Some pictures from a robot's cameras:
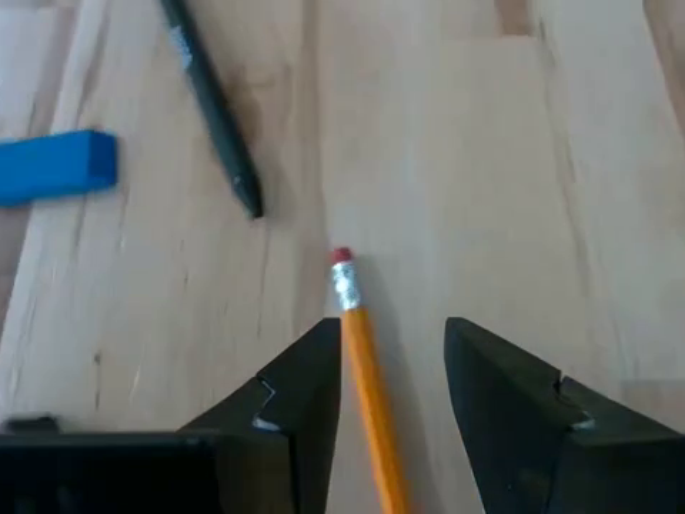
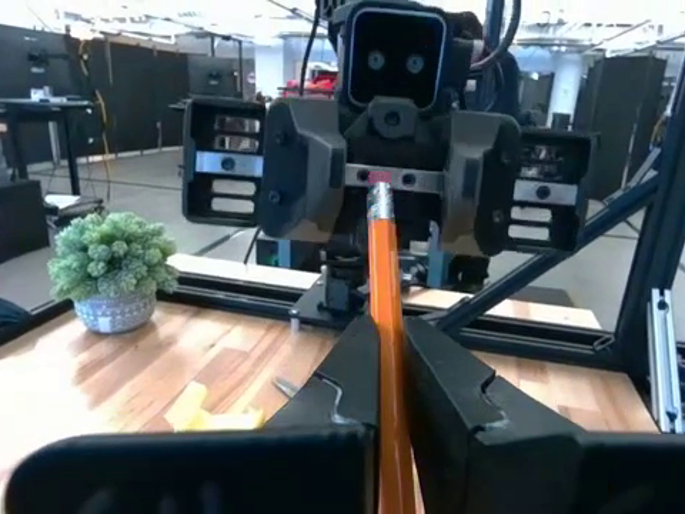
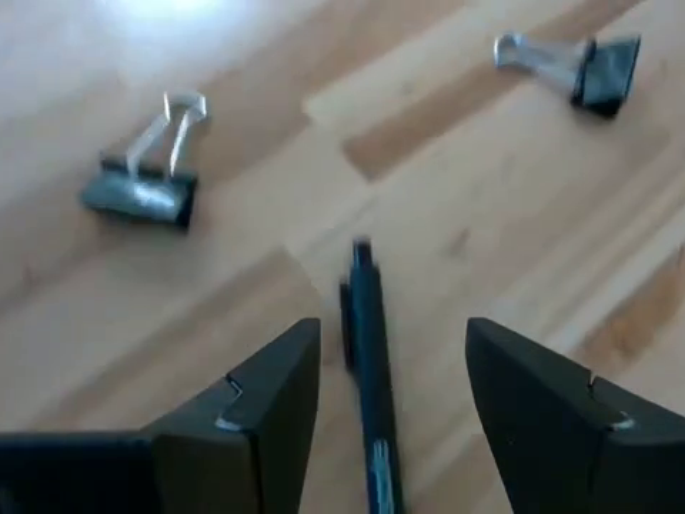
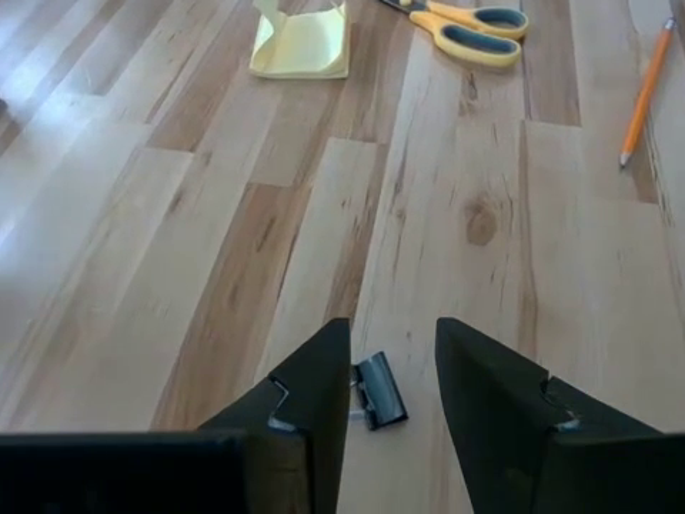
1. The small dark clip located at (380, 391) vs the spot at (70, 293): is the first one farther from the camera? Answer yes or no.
no
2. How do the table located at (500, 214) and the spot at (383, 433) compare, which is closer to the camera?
the spot at (383, 433)
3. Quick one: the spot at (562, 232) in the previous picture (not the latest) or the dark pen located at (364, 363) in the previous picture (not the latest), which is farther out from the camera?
the spot at (562, 232) in the previous picture (not the latest)
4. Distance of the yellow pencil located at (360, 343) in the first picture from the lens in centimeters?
~13.7 centimetres
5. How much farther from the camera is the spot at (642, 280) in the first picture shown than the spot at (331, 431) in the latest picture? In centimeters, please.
7.4 centimetres
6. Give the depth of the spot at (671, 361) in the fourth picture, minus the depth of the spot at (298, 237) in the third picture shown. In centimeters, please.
6.6 centimetres
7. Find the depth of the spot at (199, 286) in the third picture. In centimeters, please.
~16.5 centimetres
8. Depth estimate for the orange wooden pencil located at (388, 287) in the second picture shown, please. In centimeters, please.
~10.8 centimetres
